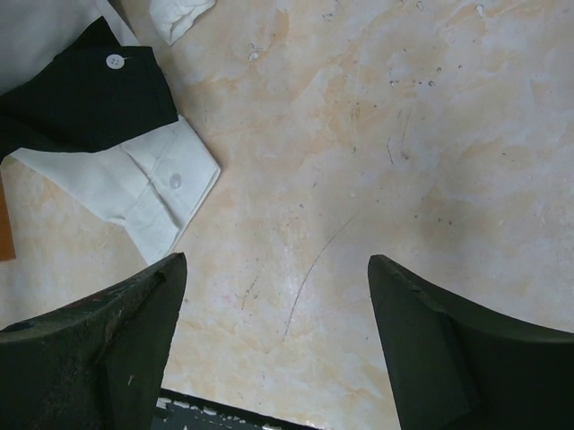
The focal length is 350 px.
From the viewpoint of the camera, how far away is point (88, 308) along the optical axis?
89 millimetres

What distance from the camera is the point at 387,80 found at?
0.201 m

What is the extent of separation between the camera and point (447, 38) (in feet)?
0.602

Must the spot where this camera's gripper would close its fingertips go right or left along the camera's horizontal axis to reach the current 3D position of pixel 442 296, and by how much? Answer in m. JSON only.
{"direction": "right", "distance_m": 0.048}

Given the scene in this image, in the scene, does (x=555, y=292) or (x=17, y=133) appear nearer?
(x=555, y=292)

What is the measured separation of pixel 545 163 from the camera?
16.7cm

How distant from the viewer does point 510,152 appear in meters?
0.174

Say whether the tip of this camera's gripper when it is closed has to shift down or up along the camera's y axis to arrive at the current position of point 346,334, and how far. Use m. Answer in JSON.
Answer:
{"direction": "down", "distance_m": 0.055}

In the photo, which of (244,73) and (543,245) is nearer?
(543,245)

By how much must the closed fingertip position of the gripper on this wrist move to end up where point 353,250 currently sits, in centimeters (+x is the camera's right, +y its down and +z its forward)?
(4.6, 0.0, 7.1)

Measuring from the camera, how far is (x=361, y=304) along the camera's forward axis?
0.220 meters

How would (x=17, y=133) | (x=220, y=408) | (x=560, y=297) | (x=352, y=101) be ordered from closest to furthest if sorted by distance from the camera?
(x=560, y=297), (x=352, y=101), (x=17, y=133), (x=220, y=408)

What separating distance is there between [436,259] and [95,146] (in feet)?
0.800

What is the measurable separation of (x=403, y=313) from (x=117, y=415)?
8.5 cm

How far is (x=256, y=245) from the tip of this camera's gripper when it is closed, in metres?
0.110

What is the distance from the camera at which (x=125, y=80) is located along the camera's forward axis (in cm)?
24.0

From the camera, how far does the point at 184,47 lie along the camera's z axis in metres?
0.276

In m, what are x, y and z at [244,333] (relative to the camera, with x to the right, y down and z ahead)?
(-0.033, 0.089, 0.270)

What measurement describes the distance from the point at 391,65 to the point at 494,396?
0.596 ft

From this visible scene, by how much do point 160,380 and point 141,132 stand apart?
182 mm

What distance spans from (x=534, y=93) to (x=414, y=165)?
0.063 metres

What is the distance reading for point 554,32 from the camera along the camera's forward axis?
0.161 meters

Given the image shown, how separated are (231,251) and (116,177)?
0.475 feet

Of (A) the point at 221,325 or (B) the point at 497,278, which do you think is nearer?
(B) the point at 497,278

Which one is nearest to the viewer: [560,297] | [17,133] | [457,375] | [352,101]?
[457,375]

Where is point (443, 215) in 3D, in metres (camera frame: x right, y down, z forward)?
(0.086, -0.001, 0.192)

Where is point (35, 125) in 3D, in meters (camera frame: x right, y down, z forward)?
(-0.179, -0.065, 0.247)
